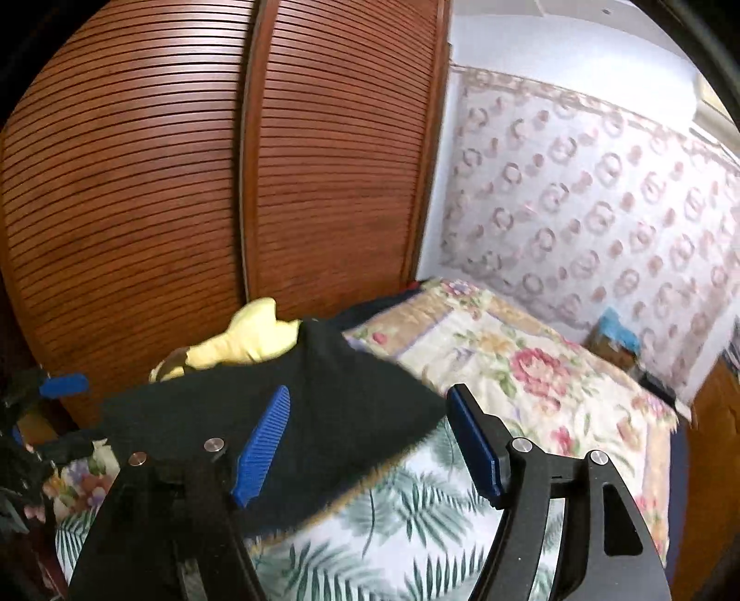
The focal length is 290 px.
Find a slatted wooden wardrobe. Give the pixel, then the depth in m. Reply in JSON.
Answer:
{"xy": [185, 185], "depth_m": 0.498}

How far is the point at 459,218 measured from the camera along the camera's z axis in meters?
1.45

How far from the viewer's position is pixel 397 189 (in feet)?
3.38

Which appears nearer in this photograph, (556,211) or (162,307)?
(162,307)

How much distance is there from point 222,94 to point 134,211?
1.064 ft

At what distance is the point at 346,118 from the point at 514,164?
2.860 feet

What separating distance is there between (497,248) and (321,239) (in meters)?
0.95

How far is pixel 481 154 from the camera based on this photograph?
120.7 cm

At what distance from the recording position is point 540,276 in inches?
48.49

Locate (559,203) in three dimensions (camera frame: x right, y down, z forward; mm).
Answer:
(865, -502, 1034)

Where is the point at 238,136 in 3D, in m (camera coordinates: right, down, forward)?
(-0.308, -0.415, 0.527)

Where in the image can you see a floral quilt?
(523, 365)

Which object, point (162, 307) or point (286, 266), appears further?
point (286, 266)

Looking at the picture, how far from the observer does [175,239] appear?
0.54m

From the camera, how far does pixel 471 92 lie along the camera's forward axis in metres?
1.08

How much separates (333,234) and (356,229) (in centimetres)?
10.5

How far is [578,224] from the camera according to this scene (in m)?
1.00

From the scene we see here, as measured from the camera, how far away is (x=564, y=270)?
3.703ft

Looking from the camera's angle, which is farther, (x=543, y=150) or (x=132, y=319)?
(x=543, y=150)
